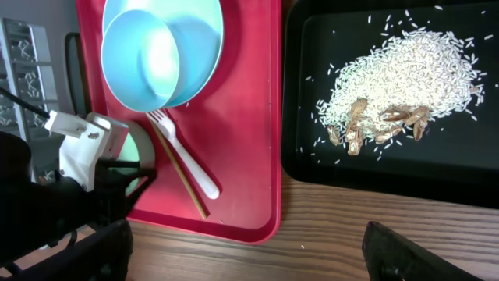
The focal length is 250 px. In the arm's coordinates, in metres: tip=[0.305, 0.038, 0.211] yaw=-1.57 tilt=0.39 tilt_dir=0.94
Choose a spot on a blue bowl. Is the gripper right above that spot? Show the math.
Blue bowl: pixel (139, 54)
Where the gripper would land: (307, 134)
Offset right in the picture ≈ -0.235 m
Offset up in the picture ≈ 0.099 m
Picture right, in the arm's axes = (cos(yaw), sin(yaw)) = (cos(-1.57), sin(-1.57)) = (0.001, -1.000)
Picture up, in the arm's axes = (-sin(yaw), cos(yaw)) = (1.000, 0.001)
Move = offset right × picture right + offset up × picture up = -0.235 × (0.001, -1.000) + 0.099 × (1.000, 0.001) = (0.099, 0.235) m
Target = tip + move = (0.305, 0.038) + (0.099, 0.235) = (0.404, 0.273) m
Distance to move = √(0.099² + 0.235²) = 0.255 m
Lined up (within 0.02 m)? 0.255 ≥ 0.02, so no
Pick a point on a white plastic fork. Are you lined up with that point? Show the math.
White plastic fork: pixel (158, 117)
Where the gripper would land: (307, 134)
Offset right in the picture ≈ -0.209 m
Offset up in the picture ≈ 0.011 m
Picture right, in the arm's axes = (cos(yaw), sin(yaw)) = (cos(-1.57), sin(-1.57)) = (0.001, -1.000)
Picture up, in the arm's axes = (-sin(yaw), cos(yaw)) = (1.000, 0.001)
Move = offset right × picture right + offset up × picture up = -0.209 × (0.001, -1.000) + 0.011 × (1.000, 0.001) = (0.011, 0.209) m
Target = tip + move = (0.305, 0.038) + (0.011, 0.209) = (0.316, 0.247) m
Distance to move = √(0.011² + 0.209²) = 0.209 m
Lined up (within 0.02 m)? 0.209 ≥ 0.02, so no
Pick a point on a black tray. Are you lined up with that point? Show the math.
Black tray: pixel (442, 168)
Where the gripper would land: (307, 134)
Offset right in the picture ≈ 0.139 m
Offset up in the picture ≈ -0.026 m
Picture right, in the arm's axes = (cos(yaw), sin(yaw)) = (cos(-1.57), sin(-1.57)) = (0.001, -1.000)
Picture up, in the arm's axes = (-sin(yaw), cos(yaw)) = (1.000, 0.001)
Move = offset right × picture right + offset up × picture up = 0.139 × (0.001, -1.000) + (-0.026) × (1.000, 0.001) = (-0.026, -0.139) m
Target = tip + move = (0.305, 0.038) + (-0.026, -0.139) = (0.279, -0.101) m
Distance to move = √((-0.026)² + (-0.139)²) = 0.141 m
Lined up (within 0.02 m)? 0.141 ≥ 0.02, so no
